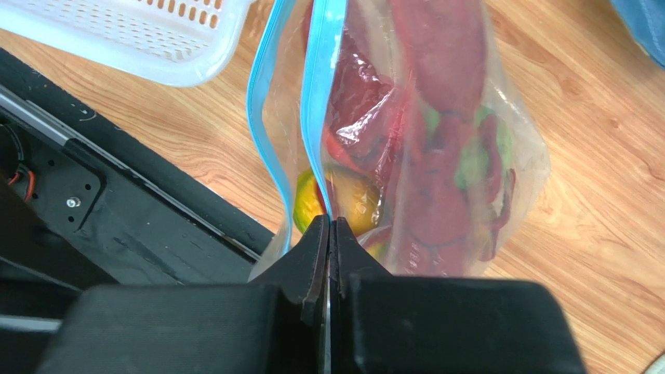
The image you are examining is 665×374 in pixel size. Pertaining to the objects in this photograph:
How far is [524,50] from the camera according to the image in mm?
278

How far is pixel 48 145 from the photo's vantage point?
1.026 ft

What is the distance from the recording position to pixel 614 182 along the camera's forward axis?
0.30 metres

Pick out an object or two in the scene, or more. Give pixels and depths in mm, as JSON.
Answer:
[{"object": "fake food", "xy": [425, 187], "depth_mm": 289}, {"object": "zip-top bag", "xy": [511, 156], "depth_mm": 295}]

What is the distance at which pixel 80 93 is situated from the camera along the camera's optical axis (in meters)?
0.31

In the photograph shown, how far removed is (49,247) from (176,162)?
22.3 centimetres

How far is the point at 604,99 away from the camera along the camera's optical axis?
0.28 meters

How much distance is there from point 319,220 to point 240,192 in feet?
0.66

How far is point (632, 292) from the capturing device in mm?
319

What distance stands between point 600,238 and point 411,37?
255 millimetres

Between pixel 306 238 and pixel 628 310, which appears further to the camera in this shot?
pixel 628 310

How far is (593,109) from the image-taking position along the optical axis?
11.21 inches

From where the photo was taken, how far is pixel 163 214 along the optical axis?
1.092ft

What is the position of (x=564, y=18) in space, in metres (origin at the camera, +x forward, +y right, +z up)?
(0.271, 0.193, 0.137)

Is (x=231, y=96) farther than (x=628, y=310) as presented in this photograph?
No

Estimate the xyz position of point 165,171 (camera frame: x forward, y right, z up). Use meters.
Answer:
(0.326, -0.159, 0.014)

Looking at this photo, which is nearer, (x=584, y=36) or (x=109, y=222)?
(x=584, y=36)

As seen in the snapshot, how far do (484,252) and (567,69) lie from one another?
0.17 m
